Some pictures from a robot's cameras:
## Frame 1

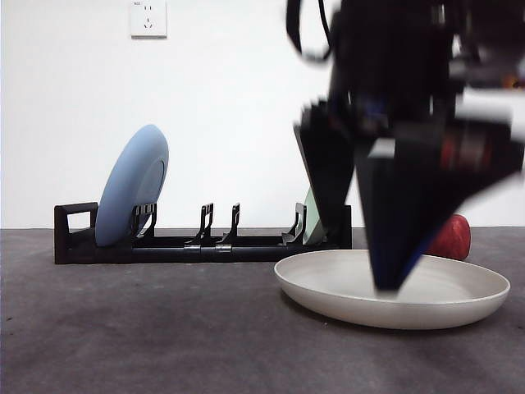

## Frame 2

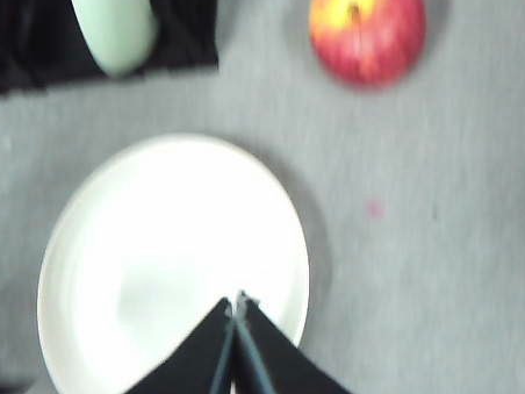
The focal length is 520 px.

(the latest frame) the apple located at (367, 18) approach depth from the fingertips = 22.2 cm
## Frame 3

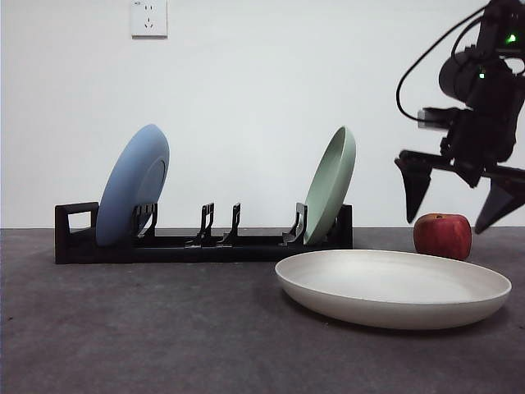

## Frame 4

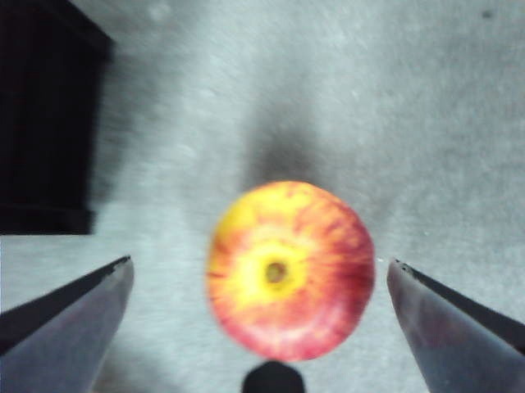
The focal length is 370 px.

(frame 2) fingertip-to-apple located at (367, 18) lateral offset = Right 7.3 cm
